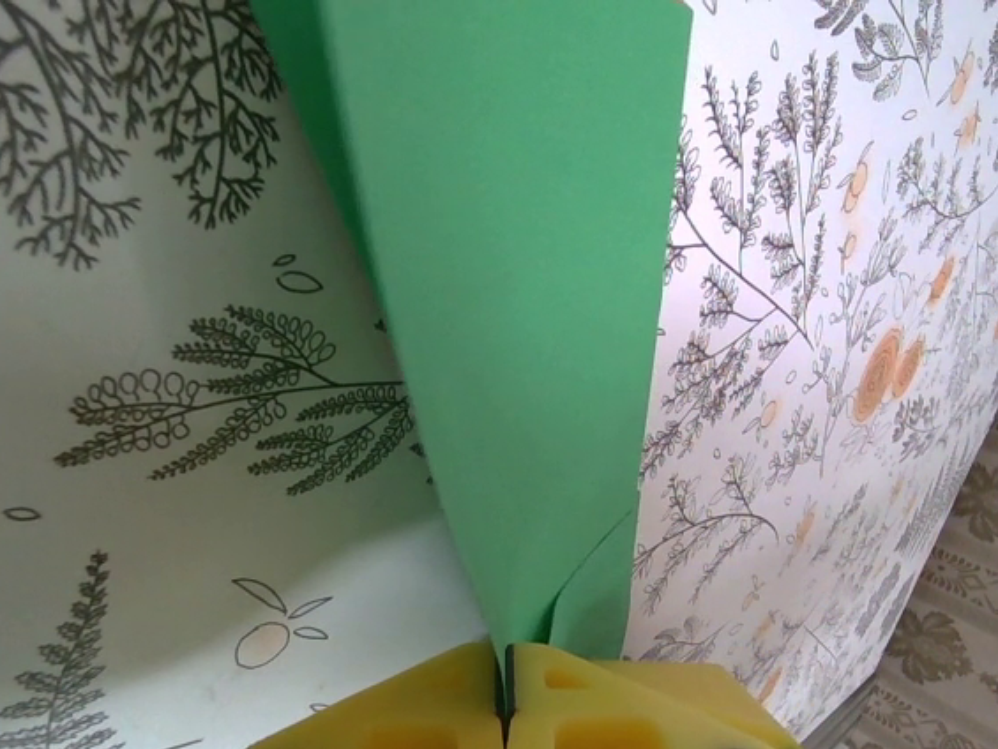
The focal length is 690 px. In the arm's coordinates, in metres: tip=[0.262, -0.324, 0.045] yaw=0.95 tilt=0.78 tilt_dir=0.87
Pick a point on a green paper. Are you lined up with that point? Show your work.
Green paper: at (495, 136)
Going straight down, the gripper lands at: (373, 573)
Gap right in the picture ≈ 0.025 m
Gap up in the picture ≈ 0.065 m
Picture right, in the arm's axes = (cos(yaw), sin(yaw)) = (cos(0.95), sin(0.95)) = (0.582, 0.813)
Picture up, in the arm's axes = (-sin(yaw), cos(yaw)) = (-0.813, 0.582)
Move = gap right · picture right + gap up · picture up = 0.025 · (0.582, 0.813) + 0.065 · (-0.813, 0.582) = (-0.038, 0.058) m
New position = tip + move = (0.262, -0.324) + (-0.038, 0.058) = (0.224, -0.266) m
Length of the move = √((-0.038)² + 0.058²) = 0.069 m
Lined up (within 0.02 m)? 0.069 ≥ 0.02, so no
